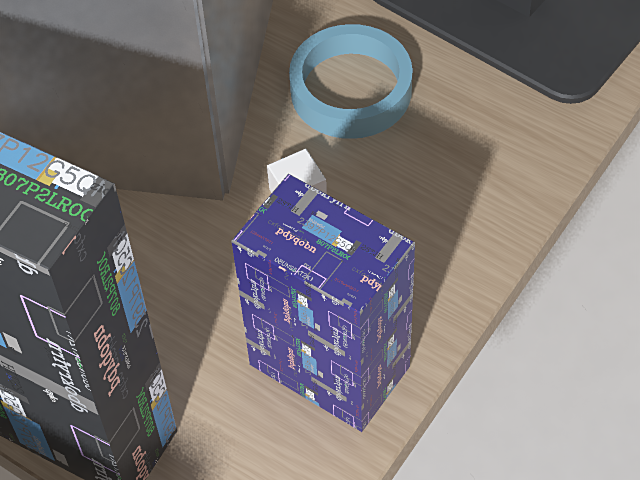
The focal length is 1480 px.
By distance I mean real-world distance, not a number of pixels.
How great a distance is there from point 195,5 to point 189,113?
4.34 inches

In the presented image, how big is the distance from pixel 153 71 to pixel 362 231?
0.655 feet

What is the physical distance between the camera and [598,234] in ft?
6.631

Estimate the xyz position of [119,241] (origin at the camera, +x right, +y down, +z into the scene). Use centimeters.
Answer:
(-10.9, 0.1, 80.1)

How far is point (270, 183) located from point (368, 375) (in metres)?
0.214

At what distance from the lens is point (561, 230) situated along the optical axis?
111.8 cm

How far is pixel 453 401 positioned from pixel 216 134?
909mm

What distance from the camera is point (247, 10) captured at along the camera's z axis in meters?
1.111

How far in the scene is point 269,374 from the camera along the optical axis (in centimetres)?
102.9

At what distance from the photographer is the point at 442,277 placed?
1.074 m

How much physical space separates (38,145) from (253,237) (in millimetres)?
261

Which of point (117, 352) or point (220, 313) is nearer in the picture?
point (117, 352)

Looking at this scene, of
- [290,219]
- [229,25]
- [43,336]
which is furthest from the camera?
[229,25]

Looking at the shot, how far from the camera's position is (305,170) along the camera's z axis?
1090 millimetres

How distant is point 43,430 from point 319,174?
11.07 inches

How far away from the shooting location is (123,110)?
104.1cm

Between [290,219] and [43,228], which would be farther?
[290,219]

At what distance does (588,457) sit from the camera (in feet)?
6.037

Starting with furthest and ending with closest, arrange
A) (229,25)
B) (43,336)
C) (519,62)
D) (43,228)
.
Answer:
(519,62)
(229,25)
(43,336)
(43,228)

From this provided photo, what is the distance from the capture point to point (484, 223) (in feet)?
3.603

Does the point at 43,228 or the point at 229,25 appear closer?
the point at 43,228

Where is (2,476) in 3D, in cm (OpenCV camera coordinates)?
(-39.8, 29.6, 185.0)

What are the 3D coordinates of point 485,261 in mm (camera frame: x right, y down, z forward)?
(121, 16, 1080)
